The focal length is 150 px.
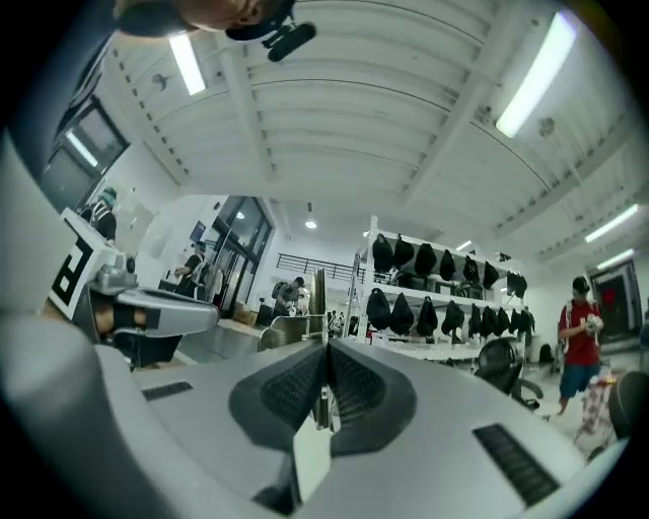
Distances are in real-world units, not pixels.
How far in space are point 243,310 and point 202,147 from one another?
504.0 cm

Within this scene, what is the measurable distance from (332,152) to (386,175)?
2.460ft

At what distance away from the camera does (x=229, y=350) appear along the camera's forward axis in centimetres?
216.9

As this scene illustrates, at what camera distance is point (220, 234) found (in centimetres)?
408.2

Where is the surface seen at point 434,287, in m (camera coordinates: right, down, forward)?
(0.942, 0.225, 1.167)

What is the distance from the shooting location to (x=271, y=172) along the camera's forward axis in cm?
192.2

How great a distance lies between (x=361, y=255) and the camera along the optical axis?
1626 mm

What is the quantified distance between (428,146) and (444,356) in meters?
1.955

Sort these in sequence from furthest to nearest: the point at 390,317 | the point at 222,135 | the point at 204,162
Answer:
the point at 204,162 → the point at 222,135 → the point at 390,317

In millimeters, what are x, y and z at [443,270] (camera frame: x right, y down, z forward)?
(905, 66, 1015)

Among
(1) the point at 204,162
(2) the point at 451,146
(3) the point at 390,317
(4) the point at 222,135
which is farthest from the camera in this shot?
(1) the point at 204,162

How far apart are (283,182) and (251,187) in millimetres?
521

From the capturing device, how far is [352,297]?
1.528 m

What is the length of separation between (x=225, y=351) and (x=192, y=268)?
1548mm

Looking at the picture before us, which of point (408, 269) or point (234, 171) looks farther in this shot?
point (234, 171)

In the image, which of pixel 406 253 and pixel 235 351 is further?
pixel 235 351

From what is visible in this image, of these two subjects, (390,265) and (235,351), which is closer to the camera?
(390,265)

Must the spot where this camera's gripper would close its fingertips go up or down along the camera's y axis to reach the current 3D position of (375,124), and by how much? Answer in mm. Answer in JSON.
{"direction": "up", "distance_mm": 1429}

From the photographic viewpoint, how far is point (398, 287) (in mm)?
984

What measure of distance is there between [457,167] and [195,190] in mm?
4082

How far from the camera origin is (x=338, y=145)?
1.502m

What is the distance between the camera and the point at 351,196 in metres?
2.044

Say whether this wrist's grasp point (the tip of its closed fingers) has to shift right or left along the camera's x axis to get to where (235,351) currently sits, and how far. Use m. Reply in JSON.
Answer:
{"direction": "left", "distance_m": 1.596}

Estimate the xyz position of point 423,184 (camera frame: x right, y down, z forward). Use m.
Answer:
(1.136, -0.901, 1.513)

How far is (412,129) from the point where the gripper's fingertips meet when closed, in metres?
1.915

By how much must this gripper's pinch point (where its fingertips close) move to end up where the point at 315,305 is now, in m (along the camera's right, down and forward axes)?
(-0.003, -0.011, 0.036)

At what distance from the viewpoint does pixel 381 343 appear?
1071 mm
